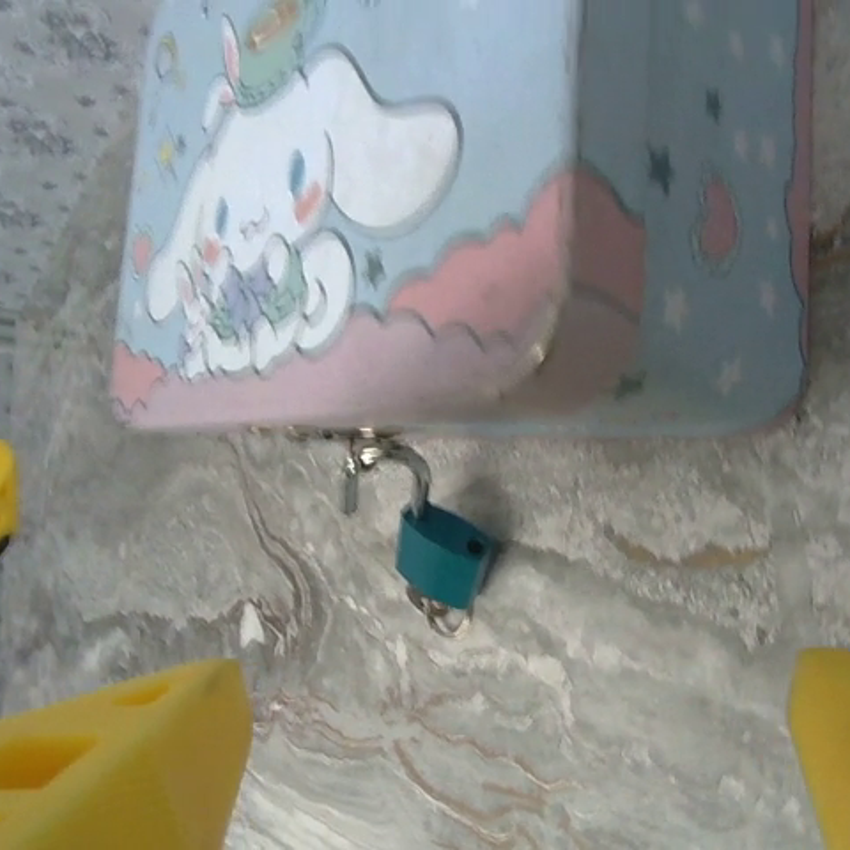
Compared with the jaws, the cartoon tin box near (443, 216) is off to the left.
Along the camera's viewing axis, the cartoon tin box near (443, 216) is 96mm out.
In the wrist camera frame, the gripper points at the cartoon tin box near (443, 216) by going up.
